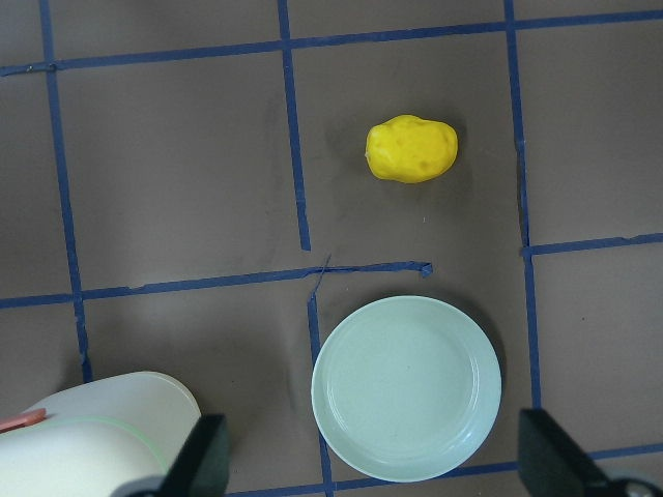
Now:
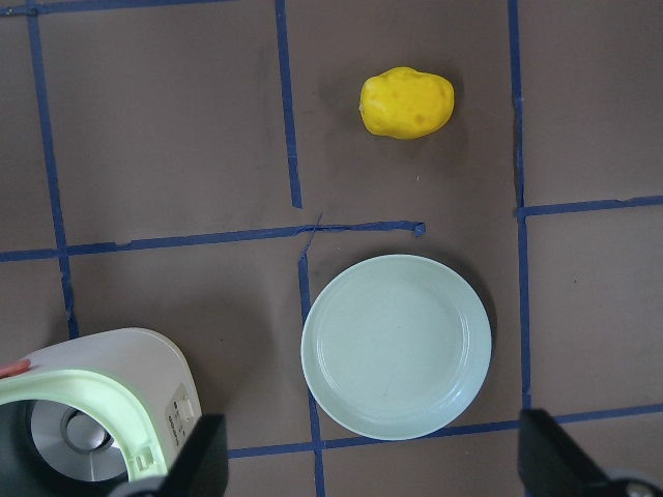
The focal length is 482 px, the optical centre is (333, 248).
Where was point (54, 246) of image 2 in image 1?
[69, 291]
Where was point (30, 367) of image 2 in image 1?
[46, 415]
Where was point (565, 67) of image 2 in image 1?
[565, 110]
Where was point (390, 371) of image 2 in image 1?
[400, 411]
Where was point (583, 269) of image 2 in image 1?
[591, 307]
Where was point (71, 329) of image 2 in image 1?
[85, 373]
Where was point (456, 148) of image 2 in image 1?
[461, 190]
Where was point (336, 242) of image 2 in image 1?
[344, 284]
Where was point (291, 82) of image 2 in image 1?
[299, 129]
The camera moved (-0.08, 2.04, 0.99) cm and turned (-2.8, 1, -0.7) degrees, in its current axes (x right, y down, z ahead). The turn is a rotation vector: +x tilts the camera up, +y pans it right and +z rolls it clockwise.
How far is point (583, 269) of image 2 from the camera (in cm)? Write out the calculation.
Match in image 1: (591, 307)
Lens distortion: small
Without the rotation = (591, 307) rotated by (2.8, -1, 0.7) degrees = (578, 286)
Parallax in y = 286 − 269 = 17 px
Pixels from centre = 286 − 248 = 38 px
Depth = (focal length × move down − pixels from centre × move ahead) ÷ parallax = (482 × 2.04 − 38 × 0.99) ÷ 17 = (983.28 − 37.62) ÷ 17 = 945.66 ÷ 17 = 55.6 cm
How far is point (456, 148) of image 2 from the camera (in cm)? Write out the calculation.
Match in image 1: (461, 190)
Lens distortion: small
Without the rotation = (461, 190) rotated by (2.8, -1, 0.7) degrees = (454, 168)
Parallax in y = 168 − 148 = 20 px
Pixels from centre = 168 − 248 = -80 px
Depth = (focal length × move down − pixels from centre × move ahead) ÷ parallax = (482 × 2.04 − (-80) × 0.99) ÷ 20 = (983.28 − (-79.2)) ÷ 20 = 1062.48 ÷ 20 = 53.1 cm
